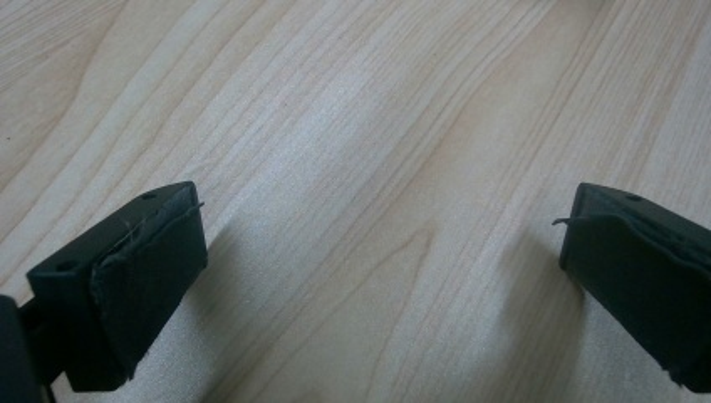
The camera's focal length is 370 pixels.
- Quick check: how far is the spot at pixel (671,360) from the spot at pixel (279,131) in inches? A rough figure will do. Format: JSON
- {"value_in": 4}
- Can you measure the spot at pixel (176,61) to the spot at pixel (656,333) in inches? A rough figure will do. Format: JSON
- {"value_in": 6}
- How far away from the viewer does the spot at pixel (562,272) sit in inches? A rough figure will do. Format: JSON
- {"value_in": 4}
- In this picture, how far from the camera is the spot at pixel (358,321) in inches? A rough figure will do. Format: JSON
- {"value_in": 4}
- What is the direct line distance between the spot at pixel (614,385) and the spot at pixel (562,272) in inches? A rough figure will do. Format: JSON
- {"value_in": 1}
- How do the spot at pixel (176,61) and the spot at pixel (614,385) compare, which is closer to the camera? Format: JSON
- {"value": "spot at pixel (614,385)"}
